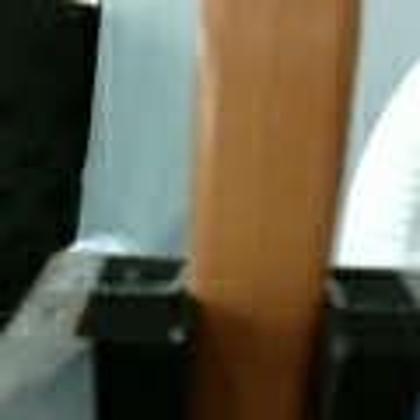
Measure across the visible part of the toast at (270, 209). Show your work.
Actual span ≈ 1.5 cm
Endpoints: (195, 206), (335, 212)
Span in the image = sqrt((335 - 195)^2 + (212 - 206)^2) = 140 px
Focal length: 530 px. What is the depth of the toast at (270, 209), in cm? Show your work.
Depth = focal length * actual span / span in the image = 530 * 1.5 / 140 = 5.7 cm
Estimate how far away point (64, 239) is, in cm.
76.0
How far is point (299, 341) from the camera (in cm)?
6.1
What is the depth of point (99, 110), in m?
0.60
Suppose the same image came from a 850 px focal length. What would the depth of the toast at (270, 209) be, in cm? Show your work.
Depth = focal length * actual span / span in the image = 850 * 1.5 / 140 = 9.1 cm
